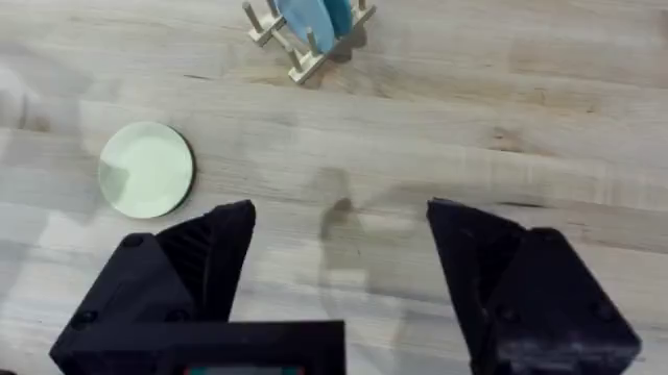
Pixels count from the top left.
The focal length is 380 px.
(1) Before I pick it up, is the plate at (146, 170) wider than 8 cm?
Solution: yes
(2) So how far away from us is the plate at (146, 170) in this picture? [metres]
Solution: 0.455
